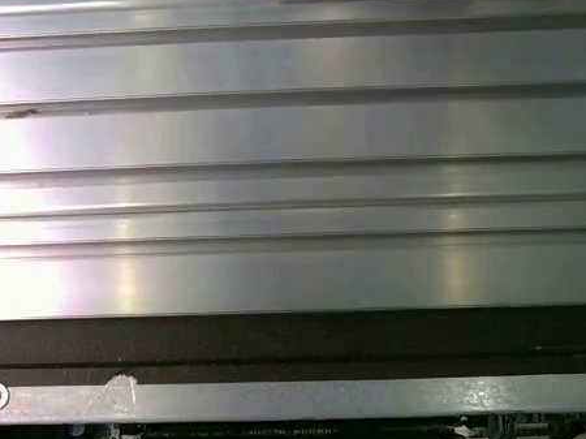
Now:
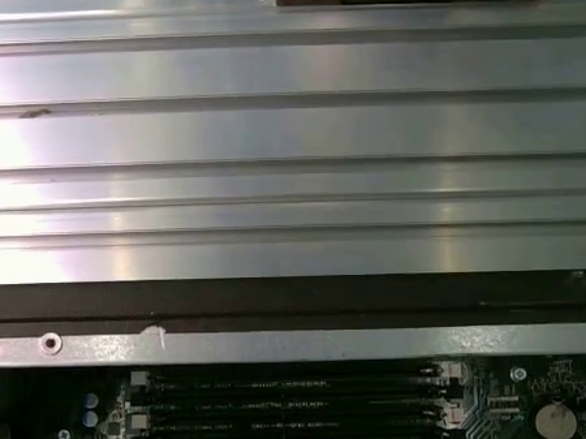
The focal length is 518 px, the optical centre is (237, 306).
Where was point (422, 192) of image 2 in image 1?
[439, 196]
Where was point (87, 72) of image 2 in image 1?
[77, 69]
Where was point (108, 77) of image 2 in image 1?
[99, 74]
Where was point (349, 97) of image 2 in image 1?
[359, 93]
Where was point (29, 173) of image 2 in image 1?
[14, 178]
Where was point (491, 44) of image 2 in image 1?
[514, 36]
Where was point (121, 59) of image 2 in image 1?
[113, 55]
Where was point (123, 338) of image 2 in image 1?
[84, 389]
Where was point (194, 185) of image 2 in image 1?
[191, 190]
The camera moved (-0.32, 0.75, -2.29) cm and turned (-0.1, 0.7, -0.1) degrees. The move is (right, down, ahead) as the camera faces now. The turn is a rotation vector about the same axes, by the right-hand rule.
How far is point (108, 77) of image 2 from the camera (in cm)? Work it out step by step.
Match in image 1: (99, 74)
Lens distortion: small
With the camera's turn undone = (99, 74) rotated by (0.1, -0.7, 0.1) degrees = (92, 72)
Shift in x = 92 - 108 = -16 px
Pixels from centre = 92 - 237 = -145 px
Depth = (focal length * move right - pixels from centre * move ahead) / shift = (518 * (-0.32) - (-145) * (-2.29)) / (-16) = (-165.76 - 332.05) / (-16) = -497.81 / (-16) = 31.1 cm
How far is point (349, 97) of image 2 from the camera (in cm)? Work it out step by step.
Match in image 1: (359, 93)
Lens distortion: small
With the camera's turn undone = (359, 93) rotated by (0.1, -0.7, 0.1) degrees = (353, 93)
Shift in x = 353 - 349 = 4 px, too small to triangulate
Estimated depth ~ 30.3 cm
